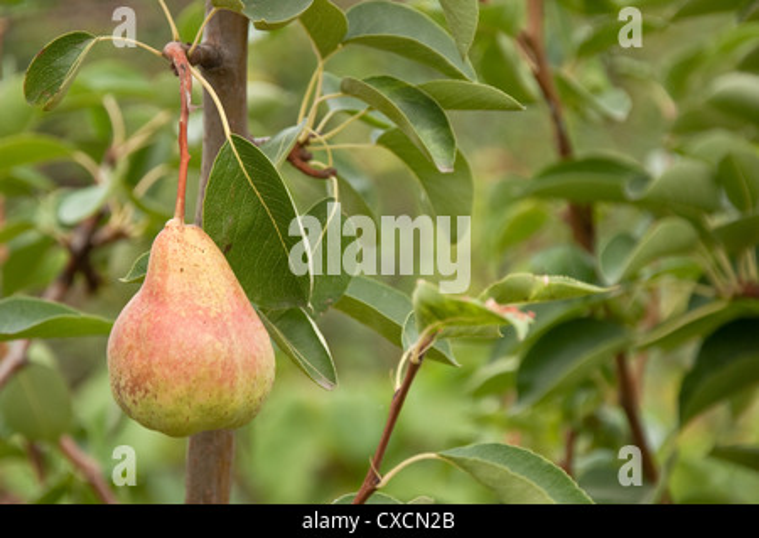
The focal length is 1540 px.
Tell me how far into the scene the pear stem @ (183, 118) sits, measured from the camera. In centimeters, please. I'd estimate 59.4 centimeters.
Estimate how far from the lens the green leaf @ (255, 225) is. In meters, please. 0.640 meters from the camera.
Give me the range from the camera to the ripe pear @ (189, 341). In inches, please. The depth is 22.8 inches.
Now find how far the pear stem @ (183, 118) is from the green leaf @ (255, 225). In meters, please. Just about 0.065 meters.
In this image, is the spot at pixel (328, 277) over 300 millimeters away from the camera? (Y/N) Y
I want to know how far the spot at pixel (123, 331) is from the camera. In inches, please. The depth is 23.2 inches.
